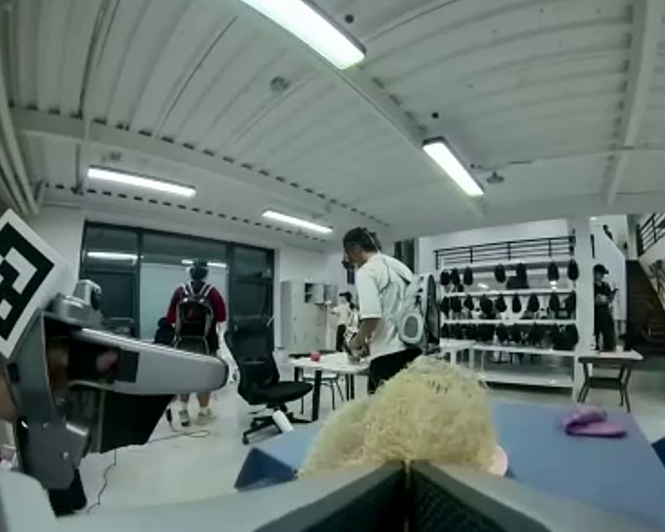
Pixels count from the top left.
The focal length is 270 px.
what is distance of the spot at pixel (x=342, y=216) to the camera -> roughly 4.49 m
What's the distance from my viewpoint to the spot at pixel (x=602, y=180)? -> roughly 2.28 m
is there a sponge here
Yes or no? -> yes
